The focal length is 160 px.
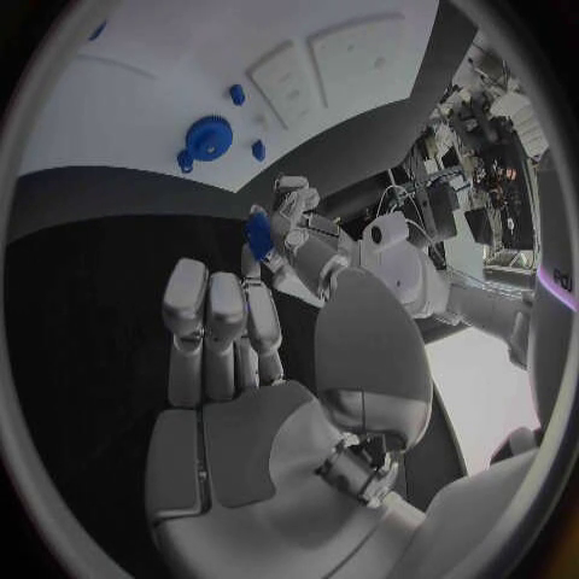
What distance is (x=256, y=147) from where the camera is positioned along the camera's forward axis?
8.49 inches

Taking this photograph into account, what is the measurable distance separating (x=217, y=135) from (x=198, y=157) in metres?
0.04

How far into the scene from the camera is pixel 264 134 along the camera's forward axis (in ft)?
0.68

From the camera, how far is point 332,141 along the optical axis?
28.4 cm

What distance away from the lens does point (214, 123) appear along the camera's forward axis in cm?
14.0

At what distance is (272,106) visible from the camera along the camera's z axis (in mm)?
157

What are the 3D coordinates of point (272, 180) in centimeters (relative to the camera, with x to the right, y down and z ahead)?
(-3.2, -21.9, 37.4)

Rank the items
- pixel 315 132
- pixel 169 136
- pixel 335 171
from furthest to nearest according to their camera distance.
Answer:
pixel 335 171 > pixel 315 132 > pixel 169 136

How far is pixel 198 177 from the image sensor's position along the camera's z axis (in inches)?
9.23

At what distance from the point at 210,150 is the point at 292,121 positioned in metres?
0.12

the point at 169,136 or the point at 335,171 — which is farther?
the point at 335,171

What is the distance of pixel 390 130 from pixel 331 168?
0.19 m

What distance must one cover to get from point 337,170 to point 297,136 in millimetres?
256

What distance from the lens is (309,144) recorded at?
0.28 m

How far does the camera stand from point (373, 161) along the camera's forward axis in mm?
423

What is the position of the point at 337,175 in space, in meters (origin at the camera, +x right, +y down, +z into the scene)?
(0.173, -0.302, 0.474)

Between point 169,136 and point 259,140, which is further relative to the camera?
point 259,140

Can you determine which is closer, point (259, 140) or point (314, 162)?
point (259, 140)

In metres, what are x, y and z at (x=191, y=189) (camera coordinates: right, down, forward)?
(-0.179, -0.152, 0.259)

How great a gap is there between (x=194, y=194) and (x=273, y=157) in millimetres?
168

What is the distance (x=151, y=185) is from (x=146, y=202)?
42mm

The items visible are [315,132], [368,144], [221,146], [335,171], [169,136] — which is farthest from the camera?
[335,171]

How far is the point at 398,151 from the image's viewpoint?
1.235 ft
